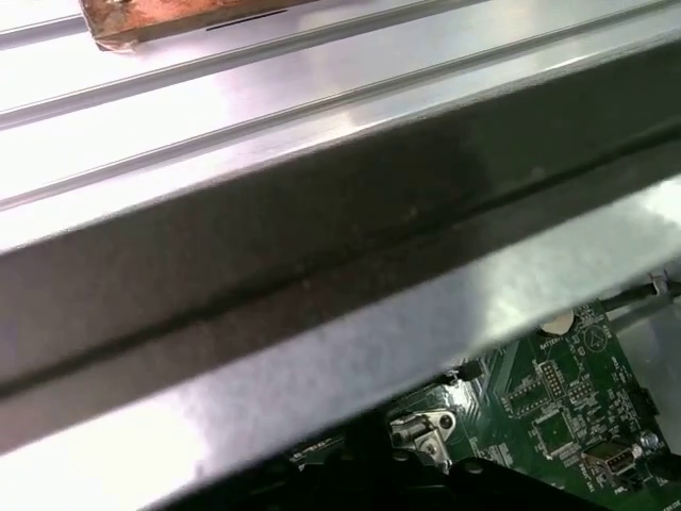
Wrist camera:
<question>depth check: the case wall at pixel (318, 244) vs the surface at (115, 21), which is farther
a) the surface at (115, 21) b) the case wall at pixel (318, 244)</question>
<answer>a</answer>
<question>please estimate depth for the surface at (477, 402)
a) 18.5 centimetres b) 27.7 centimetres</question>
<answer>a</answer>
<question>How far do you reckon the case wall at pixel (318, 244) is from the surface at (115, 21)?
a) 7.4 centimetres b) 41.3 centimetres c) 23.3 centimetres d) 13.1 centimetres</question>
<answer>c</answer>
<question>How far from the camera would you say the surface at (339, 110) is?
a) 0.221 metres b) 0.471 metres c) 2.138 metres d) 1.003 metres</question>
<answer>a</answer>
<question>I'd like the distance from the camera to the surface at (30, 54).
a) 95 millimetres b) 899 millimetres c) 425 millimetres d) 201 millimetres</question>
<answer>d</answer>
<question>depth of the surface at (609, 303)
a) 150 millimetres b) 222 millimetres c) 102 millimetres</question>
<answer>b</answer>
